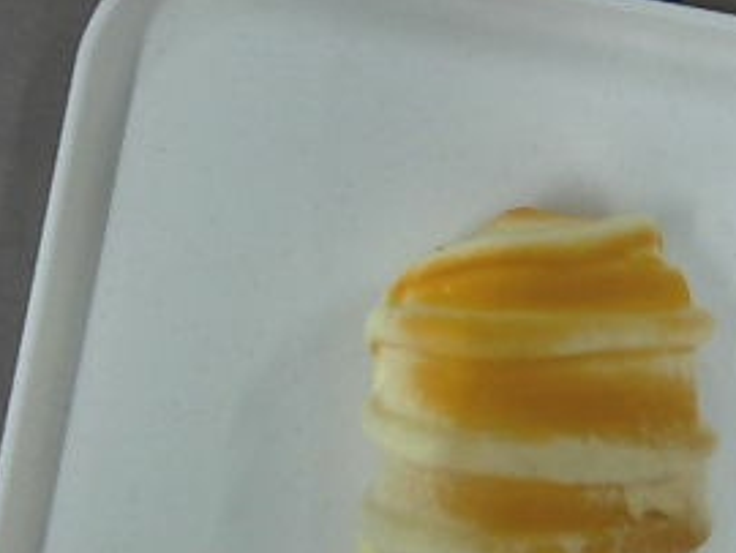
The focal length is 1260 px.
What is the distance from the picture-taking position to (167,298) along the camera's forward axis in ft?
0.872

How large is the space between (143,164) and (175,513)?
0.074 metres

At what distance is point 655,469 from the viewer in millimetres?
237

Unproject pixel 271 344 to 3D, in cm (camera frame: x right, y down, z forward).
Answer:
(-2.0, 1.4, 26.8)

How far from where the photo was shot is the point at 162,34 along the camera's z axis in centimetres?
25.7

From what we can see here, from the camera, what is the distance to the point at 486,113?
0.859 feet

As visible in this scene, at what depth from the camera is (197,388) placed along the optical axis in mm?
269

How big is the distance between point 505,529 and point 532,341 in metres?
0.034

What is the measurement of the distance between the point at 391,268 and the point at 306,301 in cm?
1.9

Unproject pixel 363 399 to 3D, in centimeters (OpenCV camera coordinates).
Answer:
(-0.1, 2.6, 27.0)

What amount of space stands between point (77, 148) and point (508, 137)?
89 mm

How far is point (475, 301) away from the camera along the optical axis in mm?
237

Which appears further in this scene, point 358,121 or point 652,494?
point 358,121

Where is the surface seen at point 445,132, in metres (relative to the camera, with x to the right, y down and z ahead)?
(0.016, -0.030, 0.262)

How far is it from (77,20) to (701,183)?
13.5 centimetres

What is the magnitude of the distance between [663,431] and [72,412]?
121 mm

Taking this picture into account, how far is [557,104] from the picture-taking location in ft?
0.860

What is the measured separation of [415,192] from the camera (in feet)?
0.866

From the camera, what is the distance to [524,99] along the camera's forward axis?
0.859 feet

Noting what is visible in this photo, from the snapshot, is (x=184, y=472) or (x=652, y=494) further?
(x=184, y=472)
